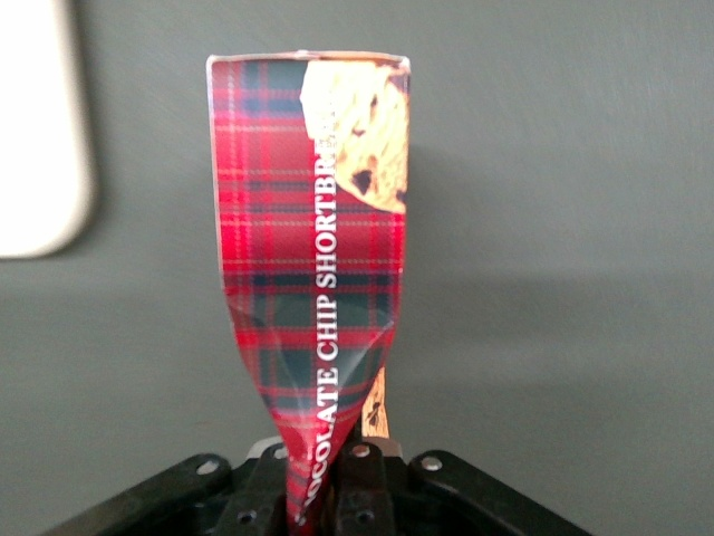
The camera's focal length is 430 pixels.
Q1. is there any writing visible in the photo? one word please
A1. yes

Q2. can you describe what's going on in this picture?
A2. a black gripper at the bottom of the view is around the narrow end of a red tartan package with a cookie picture and white lettering on it. behind it is a plain grey surface, with part of a white object with a rounded corner at the upper left.

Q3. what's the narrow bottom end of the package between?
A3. the black gripper jaws

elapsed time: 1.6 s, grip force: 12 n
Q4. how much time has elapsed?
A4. the elapsed time is 1.6 s.

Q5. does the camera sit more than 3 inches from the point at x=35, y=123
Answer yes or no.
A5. Yes.

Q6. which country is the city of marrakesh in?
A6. morocco

